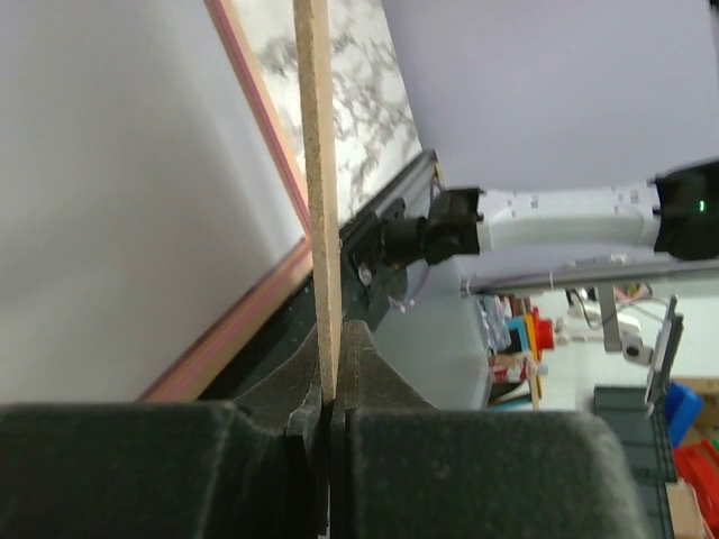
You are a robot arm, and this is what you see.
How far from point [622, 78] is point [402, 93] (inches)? ~13.7 in
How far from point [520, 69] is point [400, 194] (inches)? ~11.5 in
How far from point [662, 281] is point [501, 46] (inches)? ~19.4 in
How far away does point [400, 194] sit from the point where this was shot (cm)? ~70.9 cm
